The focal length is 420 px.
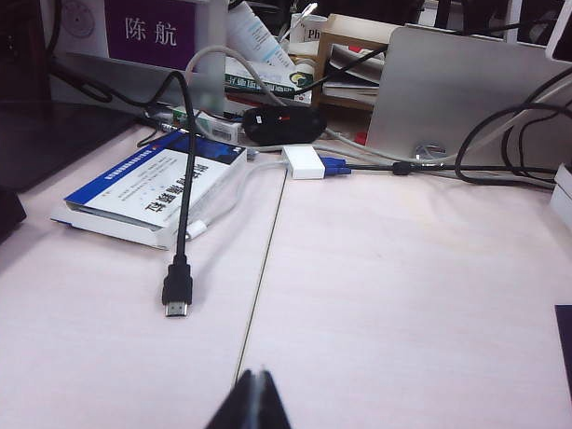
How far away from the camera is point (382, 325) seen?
0.314m

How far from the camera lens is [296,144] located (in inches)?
22.06

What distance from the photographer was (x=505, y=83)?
51.4 cm

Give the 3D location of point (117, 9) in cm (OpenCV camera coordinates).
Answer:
(-20.2, -24.6, 51.8)

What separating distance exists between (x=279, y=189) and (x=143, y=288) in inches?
7.79

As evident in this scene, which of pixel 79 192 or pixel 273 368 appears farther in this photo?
pixel 79 192

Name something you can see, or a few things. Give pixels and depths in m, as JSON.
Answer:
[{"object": "blue-white box", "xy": [151, 186], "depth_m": 0.405}, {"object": "HDMI plug", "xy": [176, 293], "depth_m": 0.305}]

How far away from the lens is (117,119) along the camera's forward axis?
1.834 feet

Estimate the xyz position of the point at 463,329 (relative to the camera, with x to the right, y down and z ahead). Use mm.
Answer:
(135, 88, 320)

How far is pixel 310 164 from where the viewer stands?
0.506 m

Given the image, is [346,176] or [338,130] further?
[338,130]

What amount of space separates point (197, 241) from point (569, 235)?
39.7cm

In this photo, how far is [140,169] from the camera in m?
0.431

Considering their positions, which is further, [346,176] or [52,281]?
[346,176]

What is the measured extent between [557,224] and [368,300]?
0.289 metres

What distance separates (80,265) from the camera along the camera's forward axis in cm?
33.4

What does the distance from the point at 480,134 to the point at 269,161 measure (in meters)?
0.277

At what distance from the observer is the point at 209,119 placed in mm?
548
